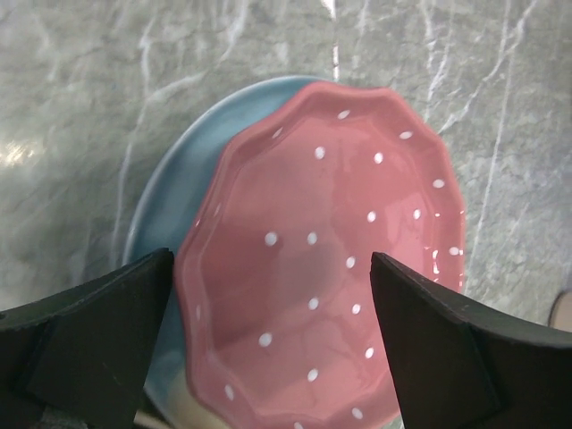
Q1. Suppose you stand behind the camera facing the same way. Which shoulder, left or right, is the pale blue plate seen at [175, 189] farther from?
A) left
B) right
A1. B) right

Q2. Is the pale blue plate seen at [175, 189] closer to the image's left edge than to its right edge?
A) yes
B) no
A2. A) yes

